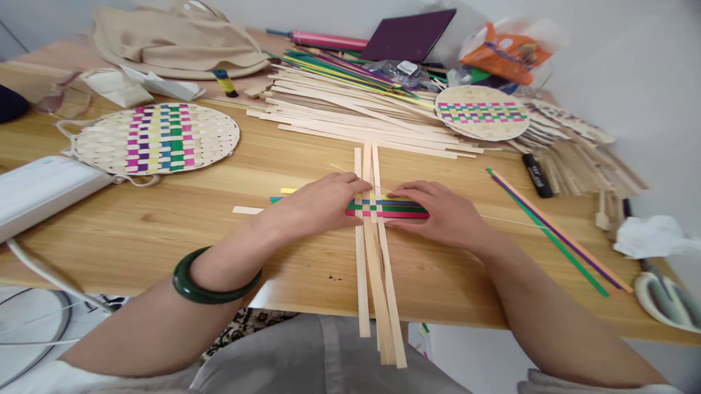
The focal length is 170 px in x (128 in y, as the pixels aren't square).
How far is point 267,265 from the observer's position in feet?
0.691

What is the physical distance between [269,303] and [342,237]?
12.8 centimetres

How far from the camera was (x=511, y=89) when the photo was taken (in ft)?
1.400

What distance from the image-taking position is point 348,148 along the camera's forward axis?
30.9 centimetres

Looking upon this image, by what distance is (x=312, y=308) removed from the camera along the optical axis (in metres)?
0.198

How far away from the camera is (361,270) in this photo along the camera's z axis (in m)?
0.214

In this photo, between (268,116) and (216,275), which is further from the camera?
(268,116)

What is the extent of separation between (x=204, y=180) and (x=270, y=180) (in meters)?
0.092

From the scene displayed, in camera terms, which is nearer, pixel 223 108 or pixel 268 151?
pixel 268 151

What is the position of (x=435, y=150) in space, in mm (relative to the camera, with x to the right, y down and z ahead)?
(168, -121, 335)

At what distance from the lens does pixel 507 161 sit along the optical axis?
35.7cm

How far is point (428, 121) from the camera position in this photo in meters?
0.340

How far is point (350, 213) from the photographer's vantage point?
251 millimetres

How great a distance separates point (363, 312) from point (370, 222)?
0.442 ft

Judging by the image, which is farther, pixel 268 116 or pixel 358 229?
pixel 268 116

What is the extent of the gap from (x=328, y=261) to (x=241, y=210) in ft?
0.448

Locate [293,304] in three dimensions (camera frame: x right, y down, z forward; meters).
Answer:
(-0.064, 0.162, 0.199)

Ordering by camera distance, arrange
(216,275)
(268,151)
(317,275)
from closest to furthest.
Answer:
(216,275), (317,275), (268,151)

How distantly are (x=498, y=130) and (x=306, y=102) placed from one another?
0.367 m

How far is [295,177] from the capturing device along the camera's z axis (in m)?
0.266

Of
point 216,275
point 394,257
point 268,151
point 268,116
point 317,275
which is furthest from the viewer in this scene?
point 268,116

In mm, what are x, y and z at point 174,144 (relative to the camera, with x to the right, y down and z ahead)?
(-261, -107, 260)

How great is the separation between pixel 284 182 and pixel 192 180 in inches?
4.96
